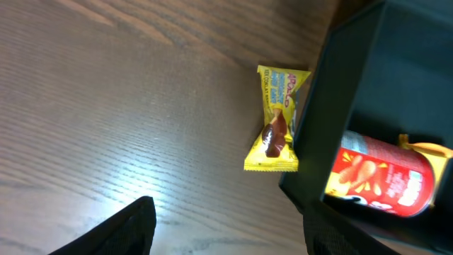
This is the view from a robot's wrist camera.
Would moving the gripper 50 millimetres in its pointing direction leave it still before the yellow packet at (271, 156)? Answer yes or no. Yes.
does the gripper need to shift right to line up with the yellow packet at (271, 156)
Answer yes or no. Yes.
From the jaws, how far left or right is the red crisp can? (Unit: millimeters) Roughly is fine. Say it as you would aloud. Right one hundred thirty-two millimetres.
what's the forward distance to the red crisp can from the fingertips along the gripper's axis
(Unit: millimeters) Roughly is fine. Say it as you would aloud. Eighty-eight millimetres.
